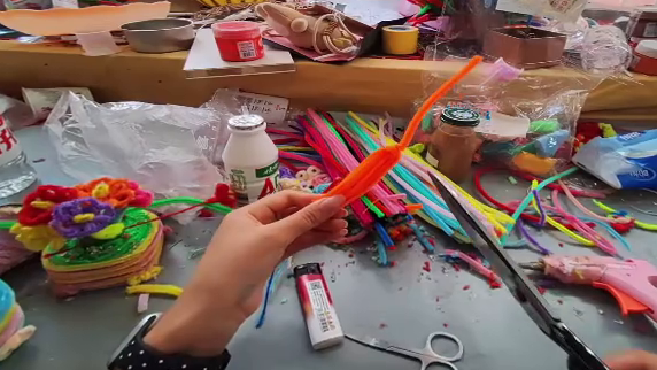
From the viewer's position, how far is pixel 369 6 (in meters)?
0.740

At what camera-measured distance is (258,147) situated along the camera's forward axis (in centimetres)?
36.7

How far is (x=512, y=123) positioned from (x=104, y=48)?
613 mm

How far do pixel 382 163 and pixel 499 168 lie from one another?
29.4 centimetres

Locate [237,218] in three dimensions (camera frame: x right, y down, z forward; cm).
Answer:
(-5.7, 2.5, 27.0)

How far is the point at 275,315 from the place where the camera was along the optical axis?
1.118 ft

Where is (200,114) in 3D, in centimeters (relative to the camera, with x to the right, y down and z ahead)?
(-14.0, -10.5, 42.3)

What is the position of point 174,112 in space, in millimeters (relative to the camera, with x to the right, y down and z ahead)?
(-157, -102, 401)

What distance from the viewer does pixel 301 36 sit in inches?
20.13

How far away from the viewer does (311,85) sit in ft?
1.745

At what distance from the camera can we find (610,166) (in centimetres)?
40.3

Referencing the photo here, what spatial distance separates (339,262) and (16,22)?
0.653 m

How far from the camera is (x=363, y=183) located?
0.267m

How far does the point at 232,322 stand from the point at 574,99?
46.9 centimetres

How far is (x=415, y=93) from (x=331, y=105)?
13.6 centimetres

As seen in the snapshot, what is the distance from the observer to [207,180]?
432 millimetres

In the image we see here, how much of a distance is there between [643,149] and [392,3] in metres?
0.664

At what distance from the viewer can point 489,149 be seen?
48.3 cm
